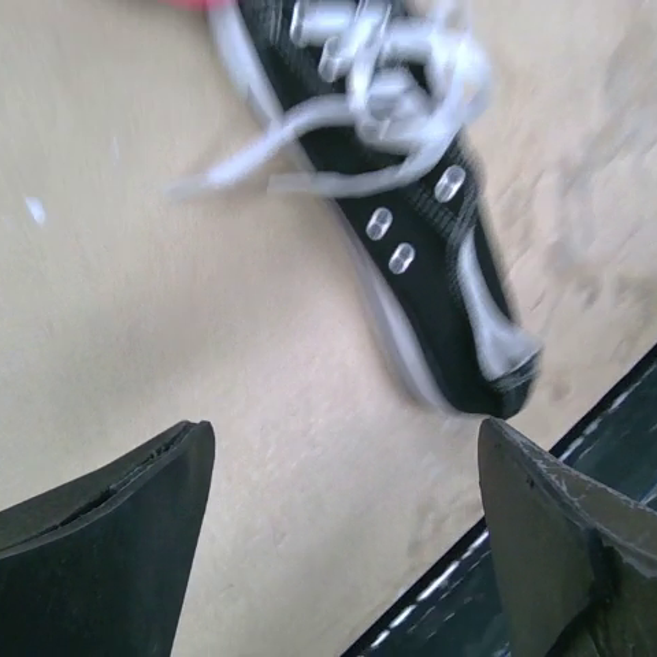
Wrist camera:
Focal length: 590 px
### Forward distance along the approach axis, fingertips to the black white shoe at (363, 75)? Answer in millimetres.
157 mm

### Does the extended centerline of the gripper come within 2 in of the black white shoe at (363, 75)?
yes

